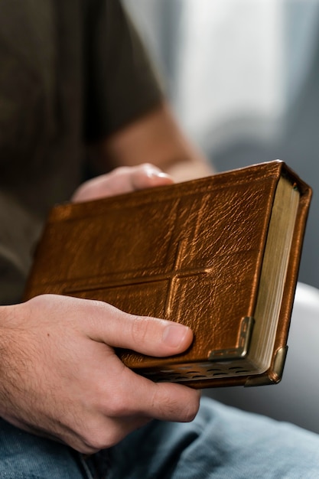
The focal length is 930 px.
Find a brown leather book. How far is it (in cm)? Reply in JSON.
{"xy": [190, 268], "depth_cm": 65.3}
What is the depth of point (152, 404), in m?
0.64
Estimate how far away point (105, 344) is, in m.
0.64
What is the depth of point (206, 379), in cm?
64.5
